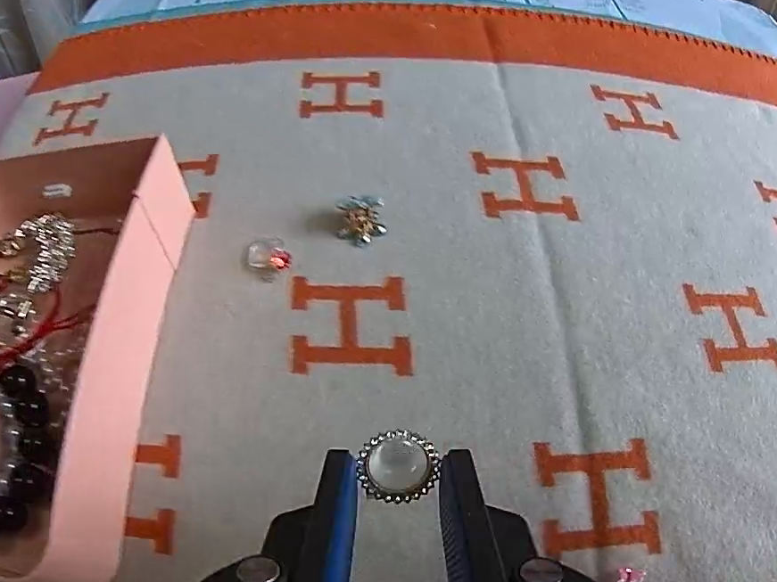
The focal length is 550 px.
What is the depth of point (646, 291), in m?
0.222
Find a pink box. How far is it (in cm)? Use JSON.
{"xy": [129, 298], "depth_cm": 18.3}
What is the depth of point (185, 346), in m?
0.209
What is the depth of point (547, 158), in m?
0.262
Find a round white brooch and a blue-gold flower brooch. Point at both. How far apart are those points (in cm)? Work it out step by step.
Round white brooch: at (399, 467), depth ≈ 12.7 cm
Blue-gold flower brooch: at (361, 219), depth ≈ 22.9 cm
Difference across the image ≈ 8.0 cm
Depth difference = 22.9 − 12.7 = 10.2 cm
Total distance = √(difference across the image² + depth difference²) = √(8.0² + 10.2²) = 13.0 cm
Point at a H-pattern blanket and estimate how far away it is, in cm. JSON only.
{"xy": [571, 280], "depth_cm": 22.5}
